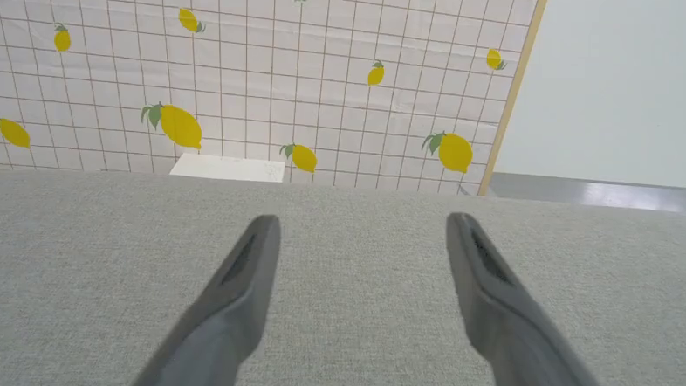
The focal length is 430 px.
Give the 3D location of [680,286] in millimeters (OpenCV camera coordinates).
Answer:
(270, 75, 332)

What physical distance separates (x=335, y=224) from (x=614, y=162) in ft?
3.757

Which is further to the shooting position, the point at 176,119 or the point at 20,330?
the point at 176,119

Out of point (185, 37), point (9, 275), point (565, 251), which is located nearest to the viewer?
point (9, 275)

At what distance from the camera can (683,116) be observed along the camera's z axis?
113.1 cm

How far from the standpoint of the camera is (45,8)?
0.748 meters

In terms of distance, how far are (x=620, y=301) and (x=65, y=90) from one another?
951mm

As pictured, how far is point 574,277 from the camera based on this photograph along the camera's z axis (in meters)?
0.325

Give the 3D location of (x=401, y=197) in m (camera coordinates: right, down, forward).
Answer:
(0.058, 0.004, 0.431)

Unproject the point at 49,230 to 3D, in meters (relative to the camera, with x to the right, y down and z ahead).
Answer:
(-0.217, 0.028, 0.310)

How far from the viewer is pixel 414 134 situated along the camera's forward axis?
915 millimetres

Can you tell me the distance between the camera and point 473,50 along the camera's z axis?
833mm

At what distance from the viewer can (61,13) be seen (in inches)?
29.71

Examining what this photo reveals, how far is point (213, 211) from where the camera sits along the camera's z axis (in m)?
0.355

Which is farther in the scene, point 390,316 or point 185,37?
point 185,37

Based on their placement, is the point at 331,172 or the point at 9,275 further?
the point at 331,172

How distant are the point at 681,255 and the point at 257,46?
72.0cm

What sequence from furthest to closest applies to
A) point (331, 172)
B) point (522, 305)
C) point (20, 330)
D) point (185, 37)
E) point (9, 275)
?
1. point (331, 172)
2. point (185, 37)
3. point (9, 275)
4. point (20, 330)
5. point (522, 305)

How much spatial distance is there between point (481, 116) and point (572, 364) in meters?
0.895

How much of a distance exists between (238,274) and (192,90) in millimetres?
831

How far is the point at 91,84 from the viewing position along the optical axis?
822 mm

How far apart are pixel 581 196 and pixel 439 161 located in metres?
0.571

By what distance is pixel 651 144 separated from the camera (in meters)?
1.168
